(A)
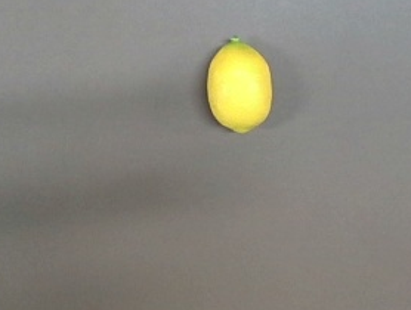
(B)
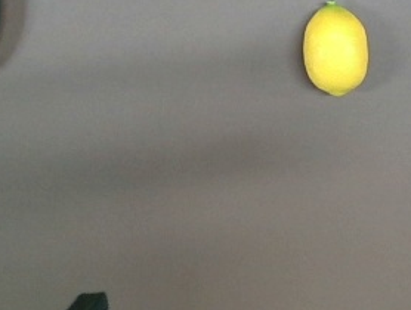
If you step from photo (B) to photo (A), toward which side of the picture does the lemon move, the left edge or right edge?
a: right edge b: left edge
b
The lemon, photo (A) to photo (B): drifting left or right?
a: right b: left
a
